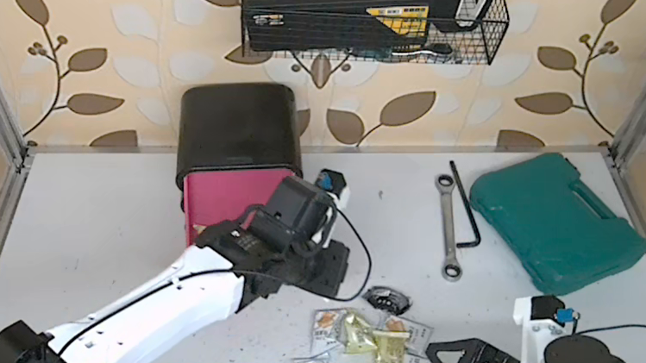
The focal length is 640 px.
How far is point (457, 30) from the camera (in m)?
0.94
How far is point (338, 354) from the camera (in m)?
0.96
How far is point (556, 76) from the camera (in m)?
1.13
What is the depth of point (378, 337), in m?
0.95
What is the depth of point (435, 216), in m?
1.14
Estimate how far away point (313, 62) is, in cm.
111.0
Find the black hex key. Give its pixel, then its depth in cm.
(452, 164), 120.6 cm
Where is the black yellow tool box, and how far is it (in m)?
(398, 7), 0.827 m
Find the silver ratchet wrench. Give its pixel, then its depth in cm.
(446, 182), 117.1 cm
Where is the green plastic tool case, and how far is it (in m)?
(562, 234), 1.044 m
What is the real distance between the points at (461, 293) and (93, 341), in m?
0.69
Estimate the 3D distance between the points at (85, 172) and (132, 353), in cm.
82.2
